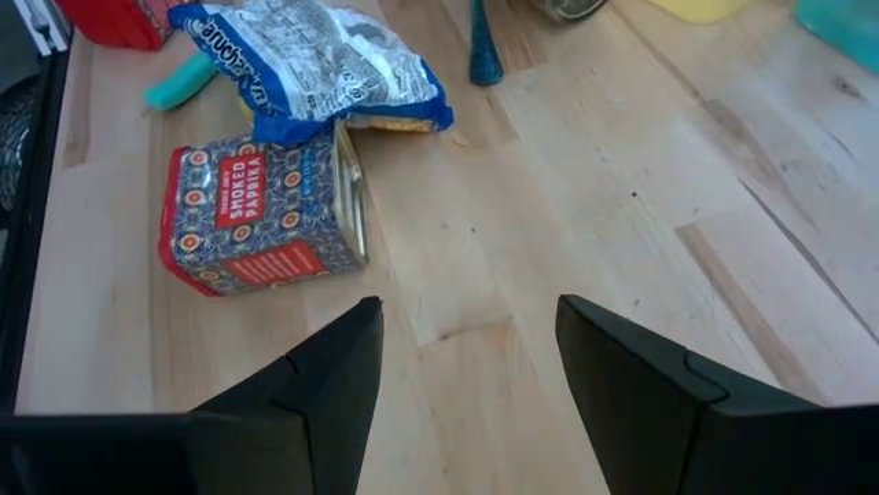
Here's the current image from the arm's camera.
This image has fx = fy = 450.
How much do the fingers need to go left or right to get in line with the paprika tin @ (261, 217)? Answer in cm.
left by 8.5 cm
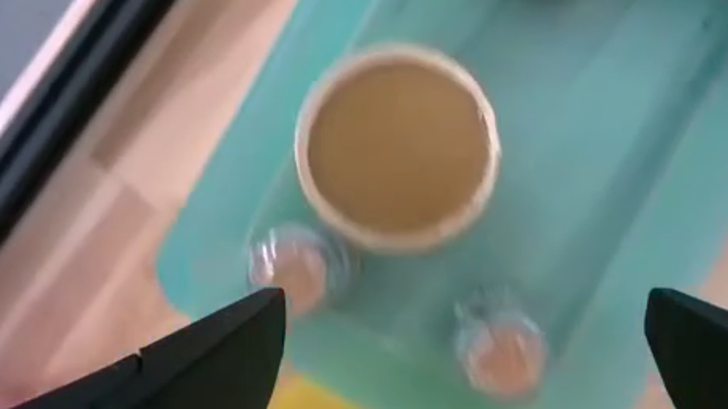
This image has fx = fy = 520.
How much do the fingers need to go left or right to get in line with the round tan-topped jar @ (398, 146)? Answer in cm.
left by 1.7 cm
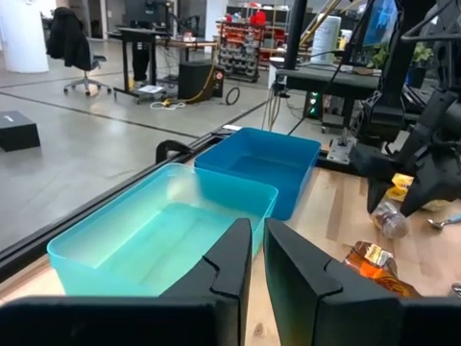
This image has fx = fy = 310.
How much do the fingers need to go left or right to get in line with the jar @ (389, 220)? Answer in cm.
right by 23.7 cm
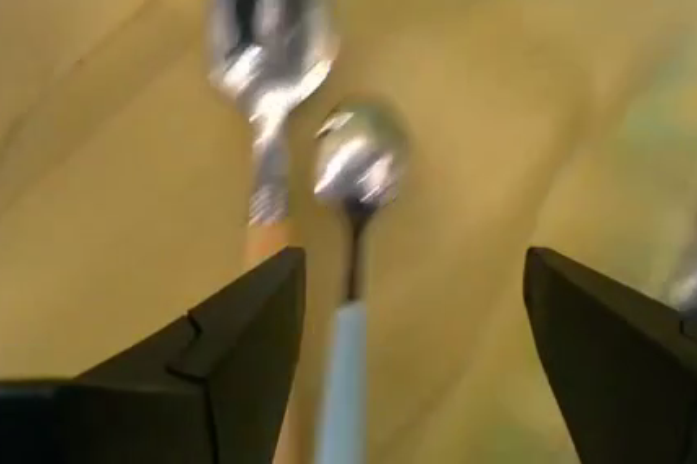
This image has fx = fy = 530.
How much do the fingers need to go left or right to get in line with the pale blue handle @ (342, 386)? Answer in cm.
left by 1.9 cm
